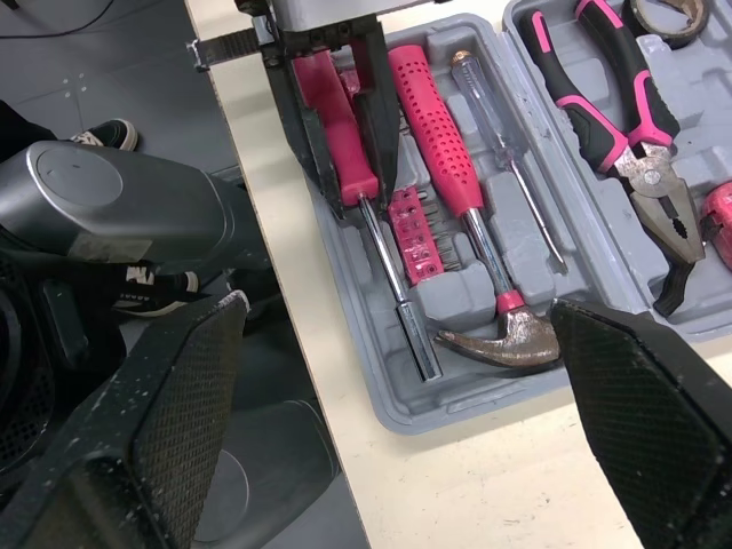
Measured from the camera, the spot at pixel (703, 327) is 0.197 m away.
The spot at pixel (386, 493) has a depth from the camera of 0.196 m.
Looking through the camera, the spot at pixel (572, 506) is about 0.190 m away.
